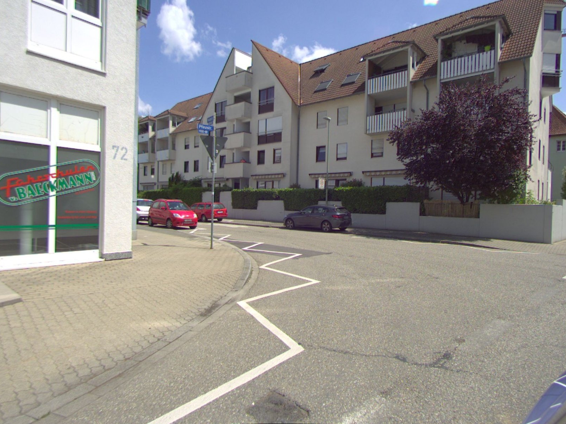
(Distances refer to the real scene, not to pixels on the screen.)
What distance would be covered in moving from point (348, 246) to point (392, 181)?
13.9m

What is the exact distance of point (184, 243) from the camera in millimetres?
11481

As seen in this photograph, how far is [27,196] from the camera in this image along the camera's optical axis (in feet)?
22.6

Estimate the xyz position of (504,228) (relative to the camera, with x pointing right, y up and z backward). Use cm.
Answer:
(1066, -78, -1687)

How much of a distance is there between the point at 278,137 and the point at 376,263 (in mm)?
22879

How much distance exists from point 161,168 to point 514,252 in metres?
41.1

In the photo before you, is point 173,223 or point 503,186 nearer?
point 503,186

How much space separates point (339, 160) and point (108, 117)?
21.3 meters

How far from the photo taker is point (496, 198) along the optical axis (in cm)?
1682

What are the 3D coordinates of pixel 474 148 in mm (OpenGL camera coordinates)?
(9558, 3029, -17443)

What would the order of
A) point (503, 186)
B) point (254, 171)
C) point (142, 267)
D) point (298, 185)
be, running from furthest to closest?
point (254, 171) > point (298, 185) > point (503, 186) > point (142, 267)

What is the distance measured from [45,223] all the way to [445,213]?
17.9m

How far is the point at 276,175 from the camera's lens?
30.1 metres

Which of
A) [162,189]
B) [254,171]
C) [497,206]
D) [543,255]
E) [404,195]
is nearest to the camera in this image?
[543,255]

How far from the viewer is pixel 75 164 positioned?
7.52 meters

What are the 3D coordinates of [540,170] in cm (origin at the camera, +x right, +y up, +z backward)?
(1679, 260, -2288)

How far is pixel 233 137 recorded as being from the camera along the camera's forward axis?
108ft

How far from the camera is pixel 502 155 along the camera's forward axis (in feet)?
56.8

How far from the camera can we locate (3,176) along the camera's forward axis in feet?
21.6

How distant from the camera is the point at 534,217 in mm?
16117

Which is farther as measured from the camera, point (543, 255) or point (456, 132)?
point (456, 132)

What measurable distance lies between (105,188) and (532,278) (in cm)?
943

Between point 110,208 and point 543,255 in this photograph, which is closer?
point 110,208
